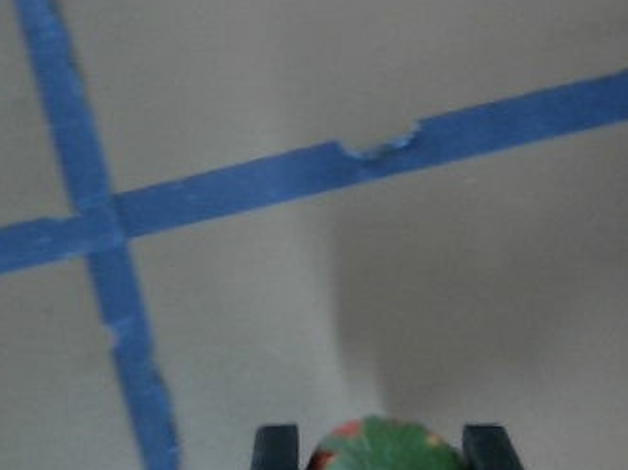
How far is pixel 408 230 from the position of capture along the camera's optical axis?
0.597 ft

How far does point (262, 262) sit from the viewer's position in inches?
7.31

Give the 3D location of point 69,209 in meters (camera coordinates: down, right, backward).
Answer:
(-0.006, -0.052, -0.187)

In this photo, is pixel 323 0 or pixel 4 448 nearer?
pixel 323 0

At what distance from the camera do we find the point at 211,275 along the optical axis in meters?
0.187

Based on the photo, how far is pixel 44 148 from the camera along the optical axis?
18.6 centimetres

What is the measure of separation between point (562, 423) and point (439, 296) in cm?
3.7

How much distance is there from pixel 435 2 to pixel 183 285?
7.9 centimetres

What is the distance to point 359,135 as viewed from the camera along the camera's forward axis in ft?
0.589

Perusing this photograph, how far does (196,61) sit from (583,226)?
0.086 metres

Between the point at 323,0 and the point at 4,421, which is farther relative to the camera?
the point at 4,421

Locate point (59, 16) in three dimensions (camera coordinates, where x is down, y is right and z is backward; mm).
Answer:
(-46, -53, -181)

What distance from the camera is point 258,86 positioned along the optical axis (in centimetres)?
17.9

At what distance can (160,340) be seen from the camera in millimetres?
191

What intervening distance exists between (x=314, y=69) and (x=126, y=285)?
6.1 centimetres

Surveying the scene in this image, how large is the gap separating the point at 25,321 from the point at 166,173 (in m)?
0.045

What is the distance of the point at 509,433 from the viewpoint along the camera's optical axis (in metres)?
0.187

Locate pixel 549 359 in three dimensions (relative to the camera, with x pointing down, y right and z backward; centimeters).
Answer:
(2.5, 4.8, -18.4)

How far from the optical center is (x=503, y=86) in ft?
0.574
